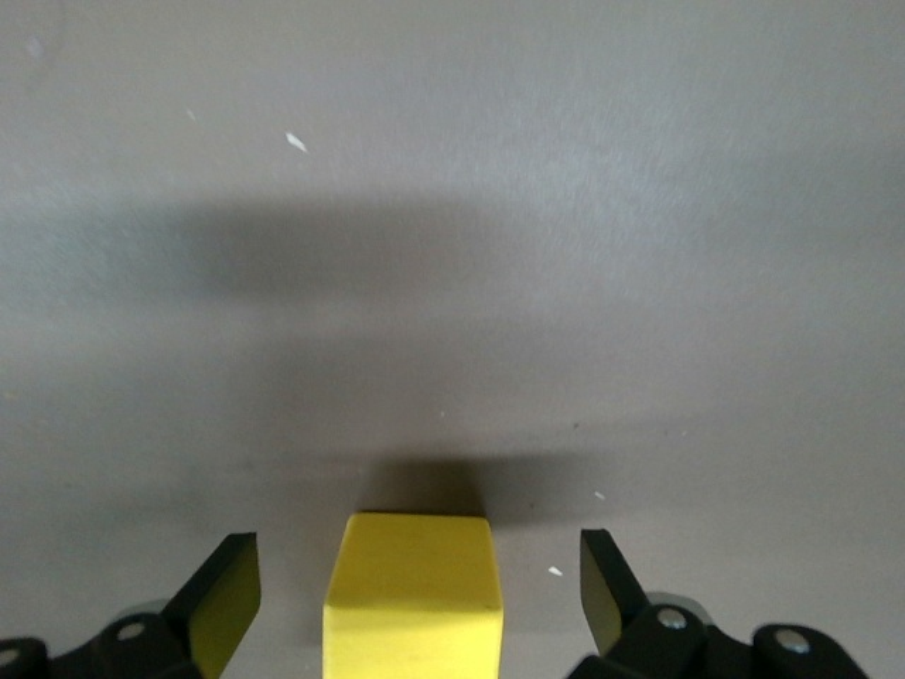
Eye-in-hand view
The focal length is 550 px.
Operator: Work out how much the end effector should move sideways and vertically to point at the yellow block. Measure in millimetres. Answer in a sentence.
Robot: For a straight-on approach to the yellow block, shift the end effector 1 millimeter to the left and 10 millimeters down.
